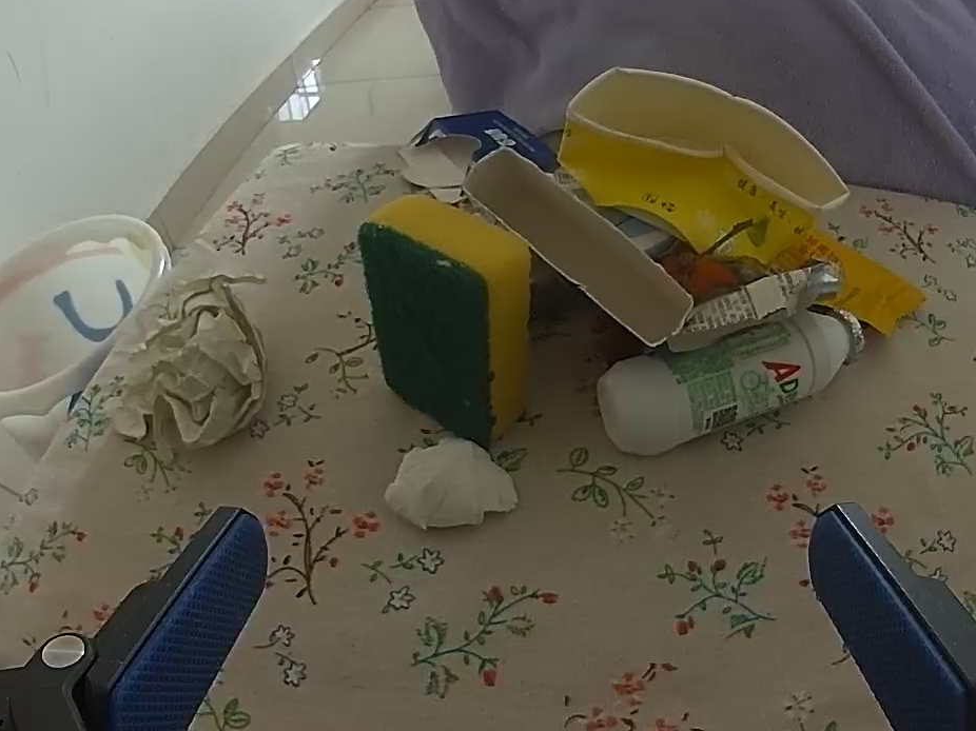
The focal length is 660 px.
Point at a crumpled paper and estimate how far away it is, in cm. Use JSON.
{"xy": [194, 367], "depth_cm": 24.3}
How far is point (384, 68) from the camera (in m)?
1.382
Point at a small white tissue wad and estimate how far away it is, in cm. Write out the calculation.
Position in the image: (448, 481)
Edges: (388, 507), (500, 466)
Size in the image = √((500 - 388)² + (507 - 466)²) = 119 px
Actual size ≈ 4.5 cm
Distance from the camera = focal length · actual size / size in the image = 660 · 4.5 / 119 = 25.0 cm
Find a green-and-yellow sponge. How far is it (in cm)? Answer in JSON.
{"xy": [445, 312], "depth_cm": 22.0}
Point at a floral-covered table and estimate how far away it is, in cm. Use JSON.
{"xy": [641, 725], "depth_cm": 18.1}
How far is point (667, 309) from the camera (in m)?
0.227
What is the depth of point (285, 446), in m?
0.262
